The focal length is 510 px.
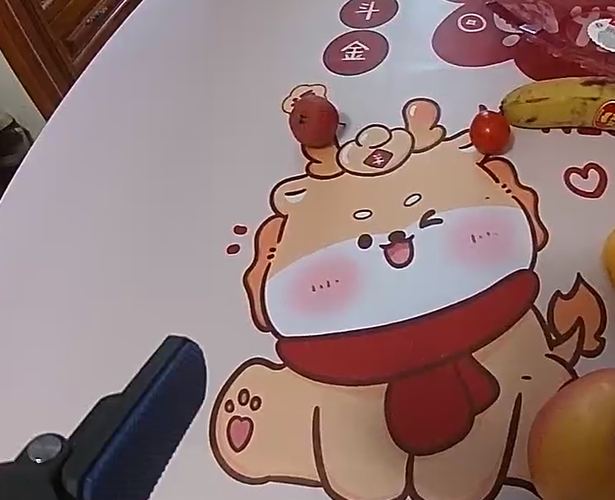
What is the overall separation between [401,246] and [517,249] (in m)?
0.067

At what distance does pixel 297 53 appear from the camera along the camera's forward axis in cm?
41.7

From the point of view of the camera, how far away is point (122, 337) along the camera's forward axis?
0.304 meters

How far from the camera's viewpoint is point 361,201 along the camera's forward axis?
0.315 metres

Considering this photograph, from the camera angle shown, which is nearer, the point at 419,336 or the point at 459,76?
the point at 419,336

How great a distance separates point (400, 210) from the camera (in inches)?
11.94

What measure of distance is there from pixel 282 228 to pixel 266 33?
22.9 centimetres

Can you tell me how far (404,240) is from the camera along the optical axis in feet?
0.956

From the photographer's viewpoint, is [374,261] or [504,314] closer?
[504,314]

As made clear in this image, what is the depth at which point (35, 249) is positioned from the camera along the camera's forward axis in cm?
36.7

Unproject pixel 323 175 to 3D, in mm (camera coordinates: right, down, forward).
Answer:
(10, -49, 333)

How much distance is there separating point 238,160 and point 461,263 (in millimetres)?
176

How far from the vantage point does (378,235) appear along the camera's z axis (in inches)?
11.74

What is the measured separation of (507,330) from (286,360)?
118 millimetres

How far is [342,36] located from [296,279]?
240 mm

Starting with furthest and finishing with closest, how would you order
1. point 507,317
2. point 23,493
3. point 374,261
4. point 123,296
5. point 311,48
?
1. point 311,48
2. point 123,296
3. point 374,261
4. point 507,317
5. point 23,493

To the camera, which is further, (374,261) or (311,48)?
(311,48)

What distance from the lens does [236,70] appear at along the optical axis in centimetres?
42.3

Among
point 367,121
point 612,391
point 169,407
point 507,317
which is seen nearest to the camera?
point 169,407

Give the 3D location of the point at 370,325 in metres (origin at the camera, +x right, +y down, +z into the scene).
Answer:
(0.033, 0.041, 0.270)

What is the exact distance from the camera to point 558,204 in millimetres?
278

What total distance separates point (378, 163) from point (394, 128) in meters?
0.034

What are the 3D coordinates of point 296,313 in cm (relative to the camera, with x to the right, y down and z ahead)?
(-0.7, 3.6, 28.4)
